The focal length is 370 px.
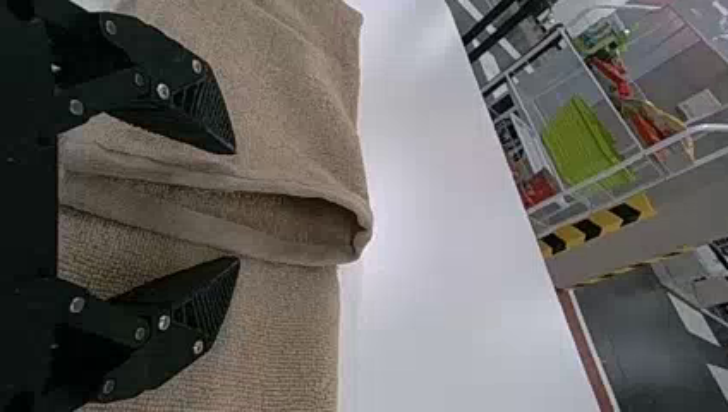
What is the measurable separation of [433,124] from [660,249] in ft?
8.009

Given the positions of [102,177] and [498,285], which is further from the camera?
[498,285]

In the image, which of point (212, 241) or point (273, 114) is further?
point (273, 114)

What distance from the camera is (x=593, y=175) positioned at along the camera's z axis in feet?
4.392

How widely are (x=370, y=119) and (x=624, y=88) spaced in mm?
1553

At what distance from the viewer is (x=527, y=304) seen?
1.309 ft

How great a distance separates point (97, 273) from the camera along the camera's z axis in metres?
0.152

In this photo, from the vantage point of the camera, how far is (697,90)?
1.787 metres

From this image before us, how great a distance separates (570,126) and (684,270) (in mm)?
5780

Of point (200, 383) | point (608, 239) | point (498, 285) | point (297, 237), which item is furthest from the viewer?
point (608, 239)

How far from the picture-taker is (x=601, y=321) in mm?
2992

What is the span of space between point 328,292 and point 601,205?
1587 millimetres

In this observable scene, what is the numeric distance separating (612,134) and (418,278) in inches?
56.75

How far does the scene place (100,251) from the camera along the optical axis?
0.511 feet

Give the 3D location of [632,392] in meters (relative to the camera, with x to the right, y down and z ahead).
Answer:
(1.953, 1.396, 2.742)

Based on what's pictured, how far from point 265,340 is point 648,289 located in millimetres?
5779

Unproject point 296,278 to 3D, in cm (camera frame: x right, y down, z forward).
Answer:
(-4.2, 4.3, 21.3)

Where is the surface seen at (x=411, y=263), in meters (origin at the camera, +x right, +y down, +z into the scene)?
(0.033, 0.047, 0.300)

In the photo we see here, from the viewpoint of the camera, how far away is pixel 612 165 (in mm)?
1307

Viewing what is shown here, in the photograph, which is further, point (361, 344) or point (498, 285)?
point (498, 285)

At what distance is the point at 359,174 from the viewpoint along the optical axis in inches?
9.96

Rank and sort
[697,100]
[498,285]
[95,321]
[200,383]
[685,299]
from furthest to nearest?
[685,299] > [697,100] > [498,285] > [200,383] > [95,321]

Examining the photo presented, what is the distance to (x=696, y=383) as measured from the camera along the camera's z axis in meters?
3.939
